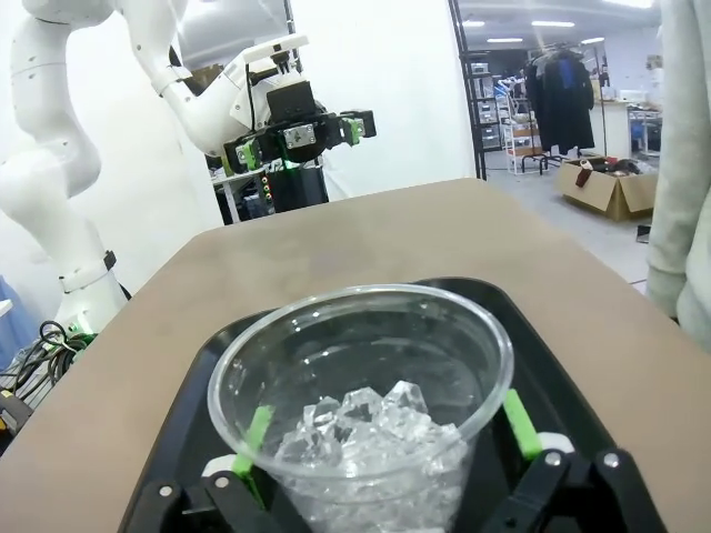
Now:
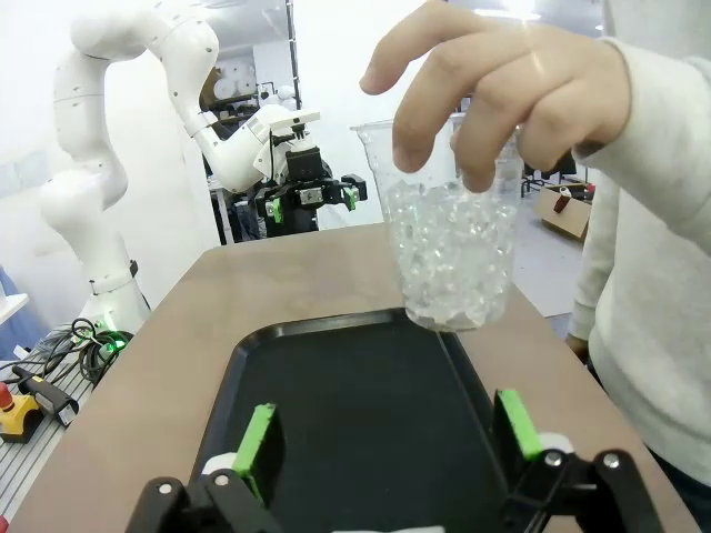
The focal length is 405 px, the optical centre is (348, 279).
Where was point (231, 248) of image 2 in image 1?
[225, 229]
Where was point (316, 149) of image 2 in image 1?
[304, 82]
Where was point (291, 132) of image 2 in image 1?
[273, 65]
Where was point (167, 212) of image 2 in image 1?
[167, 206]
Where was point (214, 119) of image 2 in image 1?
[188, 74]
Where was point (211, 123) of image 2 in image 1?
[183, 78]
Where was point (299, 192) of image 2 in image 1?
[283, 132]
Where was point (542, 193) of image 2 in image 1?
[562, 168]
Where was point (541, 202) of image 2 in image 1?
[562, 177]
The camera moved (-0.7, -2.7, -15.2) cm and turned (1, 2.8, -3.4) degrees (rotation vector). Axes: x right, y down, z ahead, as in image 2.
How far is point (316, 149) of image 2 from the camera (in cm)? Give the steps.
Match in image 1: (304, 82)
Lens distortion: too large to triangulate
Estimated depth: about 57.1 cm
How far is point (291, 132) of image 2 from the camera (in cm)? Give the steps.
Match in image 1: (273, 65)
Lens distortion: too large to triangulate
Estimated depth: about 56.6 cm
